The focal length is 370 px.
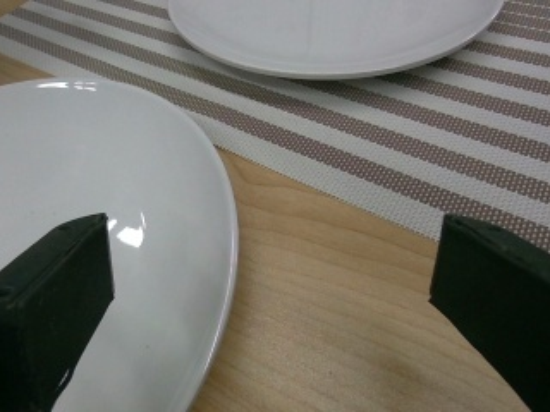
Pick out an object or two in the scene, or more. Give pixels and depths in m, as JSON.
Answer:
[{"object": "placemat", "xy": [480, 112], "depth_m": 0.188}]

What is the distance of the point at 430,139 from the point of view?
179 millimetres

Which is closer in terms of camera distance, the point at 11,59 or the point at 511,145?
the point at 511,145

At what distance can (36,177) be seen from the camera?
0.167m

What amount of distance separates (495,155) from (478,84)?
0.049 m

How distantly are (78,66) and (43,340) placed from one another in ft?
0.723

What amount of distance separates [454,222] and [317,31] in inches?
6.93

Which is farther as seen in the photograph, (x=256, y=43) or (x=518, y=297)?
(x=256, y=43)

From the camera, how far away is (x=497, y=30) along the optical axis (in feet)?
0.744

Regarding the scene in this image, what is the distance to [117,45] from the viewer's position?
0.782 feet

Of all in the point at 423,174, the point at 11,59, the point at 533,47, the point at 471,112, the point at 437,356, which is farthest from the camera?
the point at 11,59

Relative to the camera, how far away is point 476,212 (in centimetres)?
15.6

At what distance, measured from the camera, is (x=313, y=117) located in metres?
0.191

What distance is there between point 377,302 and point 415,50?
130 millimetres

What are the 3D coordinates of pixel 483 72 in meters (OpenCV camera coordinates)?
(0.108, -0.070, 0.205)

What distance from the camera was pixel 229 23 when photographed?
23.8 centimetres

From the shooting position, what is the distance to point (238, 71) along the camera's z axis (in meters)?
0.216

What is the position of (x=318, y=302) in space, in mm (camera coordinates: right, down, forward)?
(15, 35, 136)
